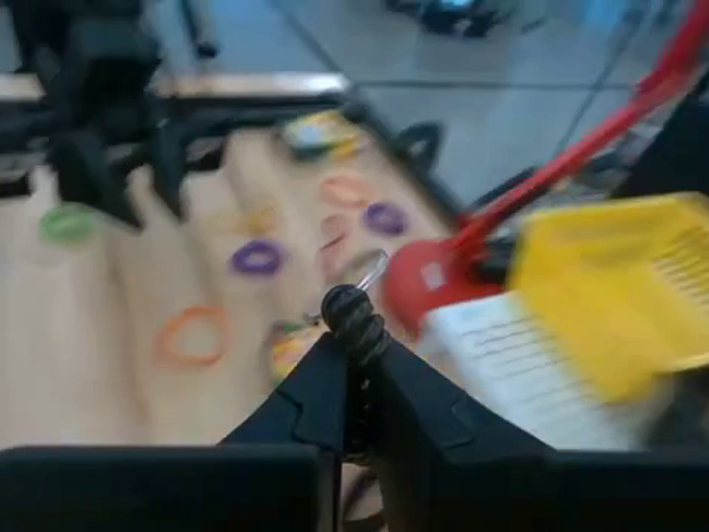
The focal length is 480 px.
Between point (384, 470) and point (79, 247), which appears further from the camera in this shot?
point (79, 247)

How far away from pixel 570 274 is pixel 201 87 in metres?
0.633

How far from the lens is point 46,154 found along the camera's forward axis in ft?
1.009

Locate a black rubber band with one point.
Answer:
(353, 324)

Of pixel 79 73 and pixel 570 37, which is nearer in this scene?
pixel 79 73

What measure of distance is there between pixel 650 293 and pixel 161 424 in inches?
14.33

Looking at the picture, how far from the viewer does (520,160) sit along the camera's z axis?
8.569ft

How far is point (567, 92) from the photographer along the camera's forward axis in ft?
11.594

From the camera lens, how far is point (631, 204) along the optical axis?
0.339 m

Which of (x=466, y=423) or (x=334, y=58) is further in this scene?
(x=334, y=58)

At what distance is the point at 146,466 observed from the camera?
0.034m

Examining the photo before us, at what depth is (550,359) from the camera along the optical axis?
0.952ft

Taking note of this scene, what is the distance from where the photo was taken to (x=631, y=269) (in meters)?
0.362

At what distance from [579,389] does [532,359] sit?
2.9 centimetres

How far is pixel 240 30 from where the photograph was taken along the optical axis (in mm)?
3143

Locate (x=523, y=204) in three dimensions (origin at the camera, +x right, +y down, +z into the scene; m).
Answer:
(0.155, -0.057, 0.457)

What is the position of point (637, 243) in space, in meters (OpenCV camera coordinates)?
(0.199, -0.016, 0.354)

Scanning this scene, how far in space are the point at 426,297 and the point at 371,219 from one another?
150 millimetres
